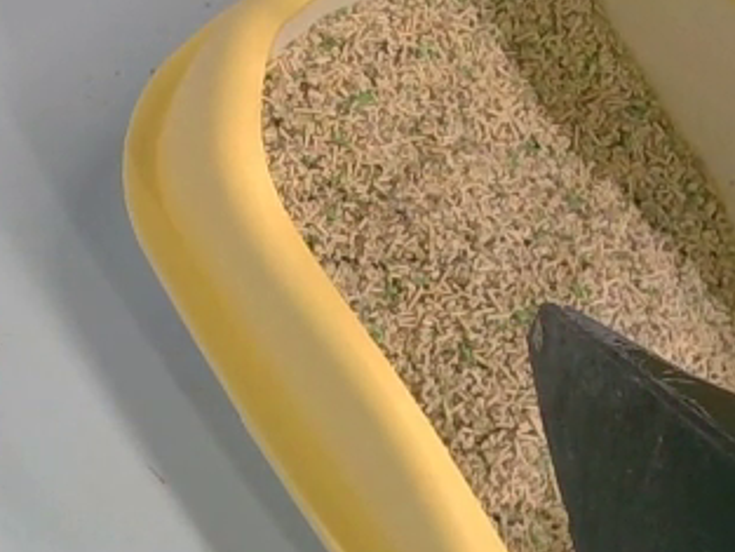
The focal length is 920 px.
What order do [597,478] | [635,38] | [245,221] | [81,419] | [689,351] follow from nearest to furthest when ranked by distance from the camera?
[597,478], [245,221], [81,419], [689,351], [635,38]

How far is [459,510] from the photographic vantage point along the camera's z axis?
10.65 inches

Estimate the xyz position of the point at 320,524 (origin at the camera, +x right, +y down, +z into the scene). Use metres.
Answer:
(-0.016, 0.084, 0.315)

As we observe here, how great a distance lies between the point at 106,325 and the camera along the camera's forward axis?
390 mm

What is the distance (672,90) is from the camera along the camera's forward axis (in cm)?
45.1

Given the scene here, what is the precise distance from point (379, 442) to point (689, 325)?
8.02 inches

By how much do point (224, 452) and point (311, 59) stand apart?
0.172 metres

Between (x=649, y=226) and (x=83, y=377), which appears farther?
(x=649, y=226)

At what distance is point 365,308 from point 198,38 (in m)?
0.133

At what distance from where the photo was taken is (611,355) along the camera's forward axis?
0.126m

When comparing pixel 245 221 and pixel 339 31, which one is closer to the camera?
pixel 245 221

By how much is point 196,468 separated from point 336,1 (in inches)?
8.17

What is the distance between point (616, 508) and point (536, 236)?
11.79 inches

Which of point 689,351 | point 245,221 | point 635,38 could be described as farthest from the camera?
point 635,38

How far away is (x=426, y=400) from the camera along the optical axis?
39.0 centimetres

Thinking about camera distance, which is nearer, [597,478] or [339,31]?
[597,478]

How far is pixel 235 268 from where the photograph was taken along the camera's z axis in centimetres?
28.9

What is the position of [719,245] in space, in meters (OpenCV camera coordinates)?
(0.168, -0.015, 0.458)

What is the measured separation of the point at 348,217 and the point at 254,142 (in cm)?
12.8

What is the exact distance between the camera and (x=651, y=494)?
11.2 centimetres

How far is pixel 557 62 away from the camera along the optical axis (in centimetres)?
45.7

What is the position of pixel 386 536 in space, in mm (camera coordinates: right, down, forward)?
(5, 82, 298)

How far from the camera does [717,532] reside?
9.6 centimetres
